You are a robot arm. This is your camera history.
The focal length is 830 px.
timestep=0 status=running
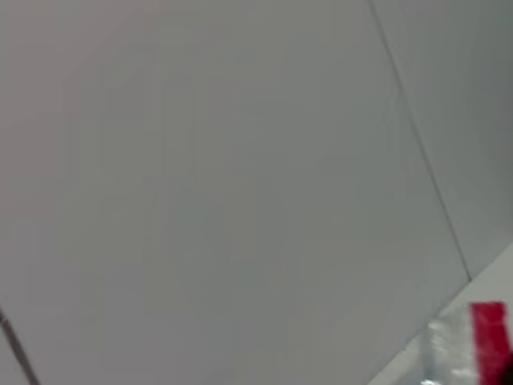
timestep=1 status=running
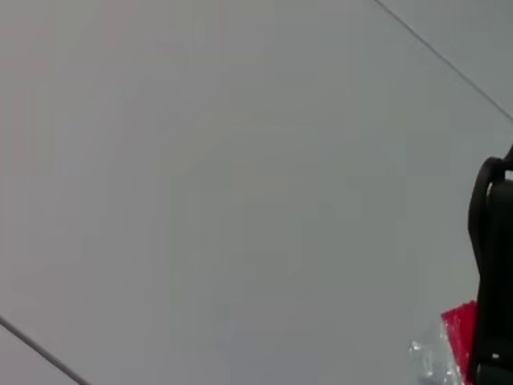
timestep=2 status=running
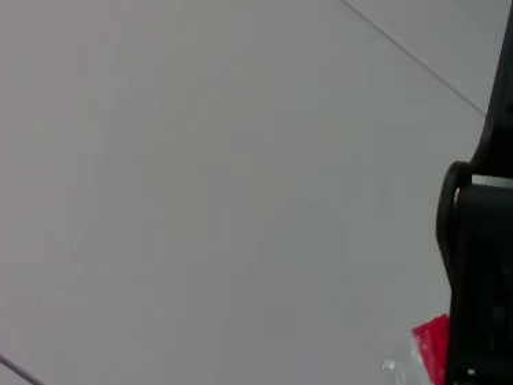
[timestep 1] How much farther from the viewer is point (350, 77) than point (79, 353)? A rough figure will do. 14cm
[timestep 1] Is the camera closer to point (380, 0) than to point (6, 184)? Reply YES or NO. NO
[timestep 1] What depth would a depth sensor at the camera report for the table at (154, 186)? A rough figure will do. 47cm
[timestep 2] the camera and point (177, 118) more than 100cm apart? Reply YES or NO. NO
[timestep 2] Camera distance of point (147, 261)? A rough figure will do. 46cm
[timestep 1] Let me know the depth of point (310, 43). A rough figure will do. 56cm
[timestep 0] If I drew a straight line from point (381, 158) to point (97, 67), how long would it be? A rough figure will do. 21cm
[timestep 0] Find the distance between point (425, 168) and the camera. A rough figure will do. 59cm
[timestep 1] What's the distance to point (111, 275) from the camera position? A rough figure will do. 44cm
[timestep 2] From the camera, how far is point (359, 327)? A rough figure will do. 50cm
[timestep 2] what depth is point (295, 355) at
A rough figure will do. 47cm
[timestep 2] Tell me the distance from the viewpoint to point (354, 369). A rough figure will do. 49cm
